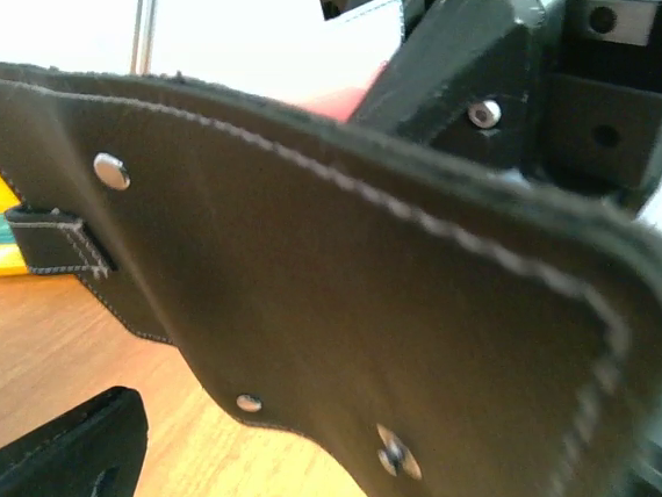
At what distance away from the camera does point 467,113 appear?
0.315 ft

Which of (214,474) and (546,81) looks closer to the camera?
(546,81)

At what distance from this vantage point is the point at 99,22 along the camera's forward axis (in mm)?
716

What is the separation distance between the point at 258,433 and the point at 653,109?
39.0cm

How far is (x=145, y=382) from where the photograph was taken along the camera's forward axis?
0.41 m

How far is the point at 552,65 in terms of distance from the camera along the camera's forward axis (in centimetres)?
10.0

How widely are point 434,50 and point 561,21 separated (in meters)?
0.03

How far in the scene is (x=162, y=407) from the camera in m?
0.40

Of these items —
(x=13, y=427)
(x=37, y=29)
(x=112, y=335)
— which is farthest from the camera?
(x=37, y=29)

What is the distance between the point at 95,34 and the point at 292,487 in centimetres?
72.4

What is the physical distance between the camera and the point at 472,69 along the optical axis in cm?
8.7

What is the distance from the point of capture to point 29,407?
0.36 metres

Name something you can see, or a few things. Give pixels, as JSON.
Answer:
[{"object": "card holder", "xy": [350, 326]}]

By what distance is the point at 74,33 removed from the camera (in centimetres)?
68.6

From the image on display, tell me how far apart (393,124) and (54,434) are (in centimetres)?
7.8

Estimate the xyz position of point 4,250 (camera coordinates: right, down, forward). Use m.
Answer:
(-0.320, 0.002, 0.443)

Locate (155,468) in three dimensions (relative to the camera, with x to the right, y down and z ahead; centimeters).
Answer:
(-13.8, 17.3, 35.3)

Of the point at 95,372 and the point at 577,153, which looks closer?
the point at 577,153
